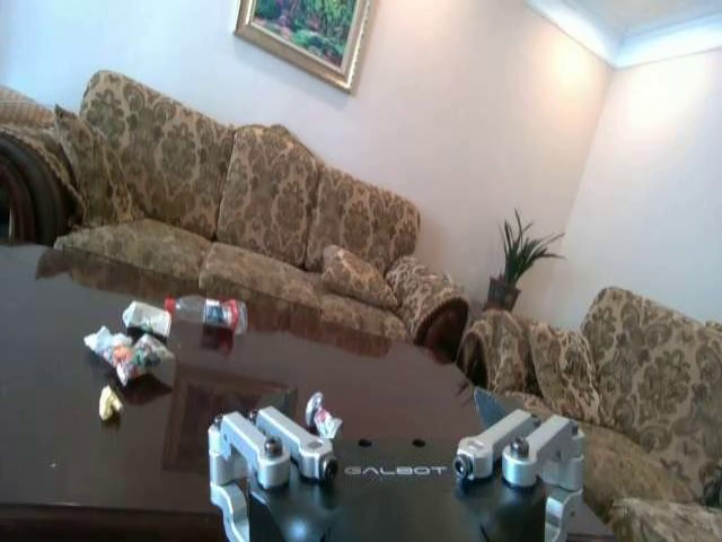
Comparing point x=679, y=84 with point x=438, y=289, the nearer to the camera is point x=438, y=289.
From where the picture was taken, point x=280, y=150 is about 2.4 meters away.
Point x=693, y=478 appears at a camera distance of 1.6 meters.
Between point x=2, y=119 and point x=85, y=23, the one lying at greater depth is point x=85, y=23.
